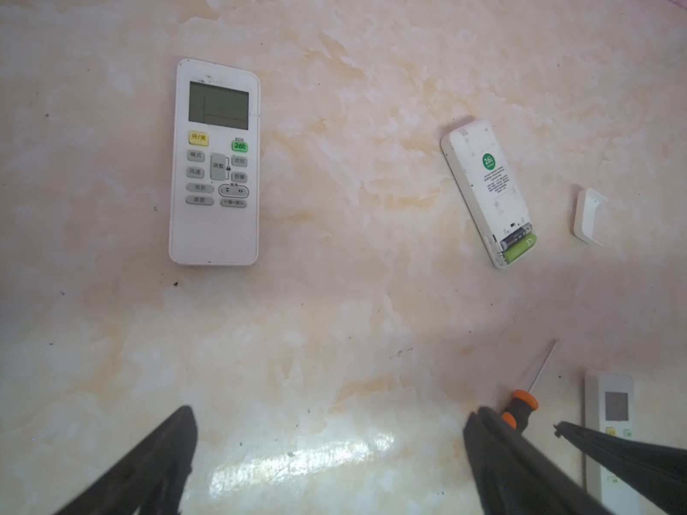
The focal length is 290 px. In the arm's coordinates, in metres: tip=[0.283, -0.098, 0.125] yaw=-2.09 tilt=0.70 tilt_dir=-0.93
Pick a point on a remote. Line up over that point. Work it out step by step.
Remote: at (488, 188)
Going straight down, the gripper lands at: (275, 363)
Error right in the picture ≈ 0.185 m
Error up in the picture ≈ 0.137 m
Picture right, in the arm's axes = (cos(yaw), sin(yaw)) = (cos(-2.09), sin(-2.09)) = (-0.496, -0.868)
Picture up, in the arm's axes = (-sin(yaw), cos(yaw)) = (0.868, -0.496)
Move = error right × picture right + error up × picture up = 0.185 × (-0.496, -0.868) + 0.137 × (0.868, -0.496) = (0.027, -0.229) m
Goal = tip + move = (0.283, -0.098) + (0.027, -0.229) = (0.310, -0.327) m
Length of the move = √(0.027² + (-0.229)²) = 0.231 m
Already lined up (within 0.02 m)? 0.231 ≥ 0.02, so no
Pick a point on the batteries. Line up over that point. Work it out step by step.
Batteries: at (519, 245)
Going straight down, the gripper lands at: (275, 363)
Error right in the picture ≈ 0.224 m
Error up in the picture ≈ 0.090 m
Picture right, in the arm's axes = (cos(yaw), sin(yaw)) = (cos(-2.09), sin(-2.09)) = (-0.496, -0.868)
Picture up, in the arm's axes = (-sin(yaw), cos(yaw)) = (0.868, -0.496)
Move = error right × picture right + error up × picture up = 0.224 × (-0.496, -0.868) + 0.090 × (0.868, -0.496) = (-0.033, -0.239) m
Goal = tip + move = (0.283, -0.098) + (-0.033, -0.239) = (0.250, -0.337) m
Length of the move = √((-0.033)² + (-0.239)²) = 0.241 m
Already lined up (within 0.02 m)? 0.241 ≥ 0.02, so no
